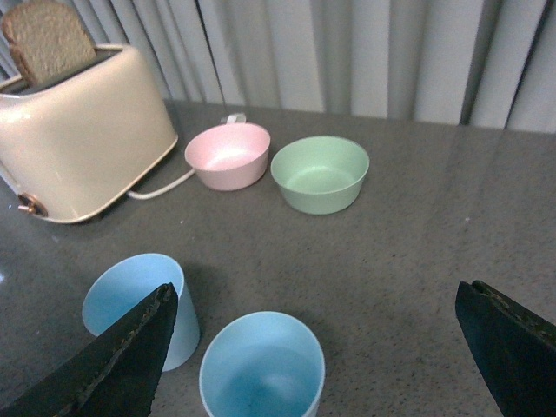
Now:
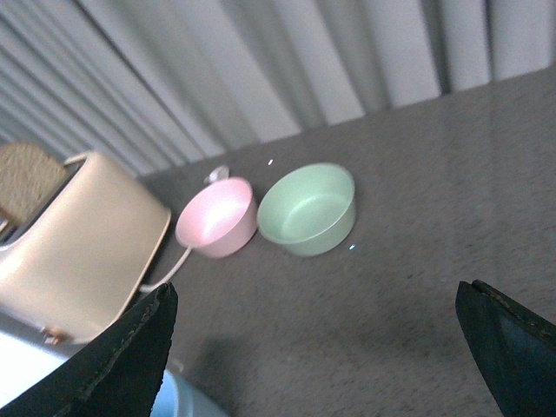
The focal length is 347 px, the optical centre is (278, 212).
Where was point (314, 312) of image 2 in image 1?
[299, 260]
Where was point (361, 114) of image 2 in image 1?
[385, 115]
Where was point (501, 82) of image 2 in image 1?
[512, 131]
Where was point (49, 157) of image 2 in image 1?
[84, 33]
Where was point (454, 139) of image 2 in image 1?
[461, 162]
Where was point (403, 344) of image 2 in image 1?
[373, 305]
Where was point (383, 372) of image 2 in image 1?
[350, 322]
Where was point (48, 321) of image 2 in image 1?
[30, 186]
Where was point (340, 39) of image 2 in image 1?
[394, 40]
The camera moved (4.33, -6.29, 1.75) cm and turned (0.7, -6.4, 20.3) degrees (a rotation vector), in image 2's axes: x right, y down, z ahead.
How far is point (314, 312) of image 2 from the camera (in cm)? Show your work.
Same point in image 1: (299, 260)
Lens distortion: small
Without the rotation = (299, 260) rotated by (-0.7, 6.4, -20.3) degrees = (354, 248)
Parallax in y = 248 − 312 = -64 px
Pixels from centre = 248 − 212 = 36 px
Depth = (focal length × move down − pixels from centre × move ahead) / parallax = (347 × (-6.29) − 36 × 1.75) / (-64) = (-2182.63 − 63) / (-64) = -2245.63 / (-64) = 35.1 cm
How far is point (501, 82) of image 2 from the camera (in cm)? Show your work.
Same point in image 1: (512, 131)
Lens distortion: small
Without the rotation = (512, 131) rotated by (-0.7, 6.4, -20.3) degrees = (524, 40)
Parallax in y = 40 − 82 = -42 px
Pixels from centre = 40 − 212 = -172 px
Depth = (focal length × move down − pixels from centre × move ahead) / parallax = (347 × (-6.29) − (-172) × 1.75) / (-42) = (-2182.63 − (-301)) / (-42) = -1881.63 / (-42) = 44.8 cm
